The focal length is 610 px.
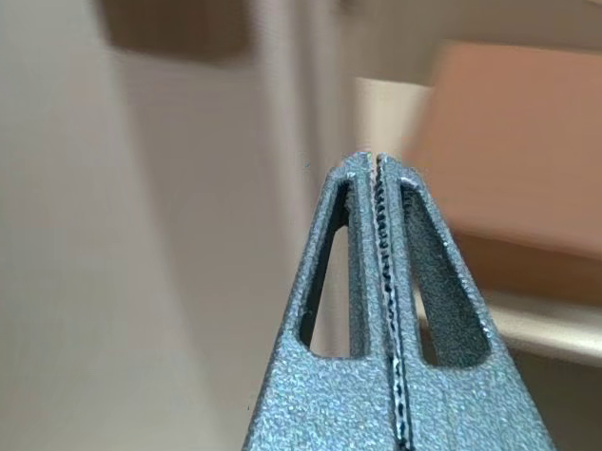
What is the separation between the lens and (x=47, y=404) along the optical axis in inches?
29.69

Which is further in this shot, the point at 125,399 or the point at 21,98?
the point at 125,399

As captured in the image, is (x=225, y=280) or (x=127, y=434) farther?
(x=127, y=434)

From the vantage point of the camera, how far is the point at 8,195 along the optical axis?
1.502 feet

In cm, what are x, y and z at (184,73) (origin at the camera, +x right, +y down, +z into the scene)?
(-5.7, -7.4, 29.9)

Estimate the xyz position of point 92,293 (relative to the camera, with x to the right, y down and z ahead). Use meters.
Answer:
(-0.170, 0.055, 0.506)

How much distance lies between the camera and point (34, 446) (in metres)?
0.915

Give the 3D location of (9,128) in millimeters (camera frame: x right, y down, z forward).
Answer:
(-190, -63, 399)

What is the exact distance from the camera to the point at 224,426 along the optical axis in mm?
573

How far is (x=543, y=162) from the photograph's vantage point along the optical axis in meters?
0.733

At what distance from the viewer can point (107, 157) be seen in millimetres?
372

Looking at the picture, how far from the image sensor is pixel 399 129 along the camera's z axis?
3.215ft

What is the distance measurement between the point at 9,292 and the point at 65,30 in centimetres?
34.5

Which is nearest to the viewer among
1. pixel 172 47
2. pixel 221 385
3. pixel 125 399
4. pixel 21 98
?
pixel 172 47

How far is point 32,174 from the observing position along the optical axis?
1.392 feet

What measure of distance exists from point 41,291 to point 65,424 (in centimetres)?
30.6

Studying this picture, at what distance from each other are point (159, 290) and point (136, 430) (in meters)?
0.298

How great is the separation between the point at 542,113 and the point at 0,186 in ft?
2.148

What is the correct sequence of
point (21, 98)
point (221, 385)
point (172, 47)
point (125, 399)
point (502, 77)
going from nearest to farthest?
point (172, 47), point (21, 98), point (221, 385), point (125, 399), point (502, 77)

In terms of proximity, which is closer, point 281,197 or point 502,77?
point 281,197

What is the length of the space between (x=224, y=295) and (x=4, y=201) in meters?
0.190

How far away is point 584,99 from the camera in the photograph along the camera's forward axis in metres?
0.817

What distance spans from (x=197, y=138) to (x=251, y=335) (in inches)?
6.83
